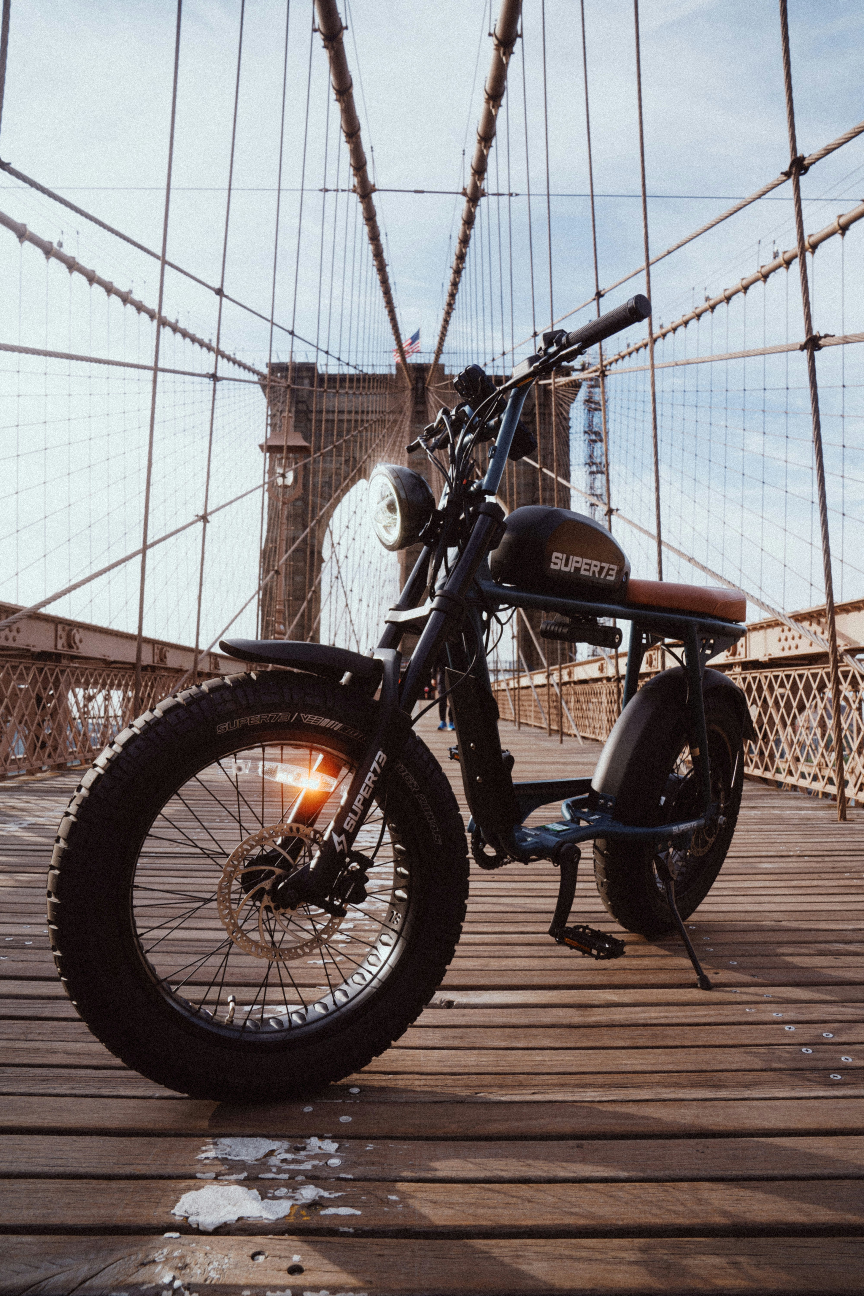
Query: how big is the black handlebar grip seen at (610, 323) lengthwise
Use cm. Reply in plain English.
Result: Around 13.1 centimeters, longest side.
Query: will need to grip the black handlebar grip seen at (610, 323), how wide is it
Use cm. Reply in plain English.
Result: My estimate is 2.9 centimeters.
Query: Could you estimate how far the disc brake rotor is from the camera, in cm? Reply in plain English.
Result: Estimated at 112.8 centimeters.
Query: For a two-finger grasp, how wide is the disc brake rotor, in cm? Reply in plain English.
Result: Best guess: 16.6 centimeters.
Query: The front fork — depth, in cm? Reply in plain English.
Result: Roughly 116.4 centimeters from the viewpoint.
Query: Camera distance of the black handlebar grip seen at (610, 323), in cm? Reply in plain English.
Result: Looks like 129.3 centimeters.
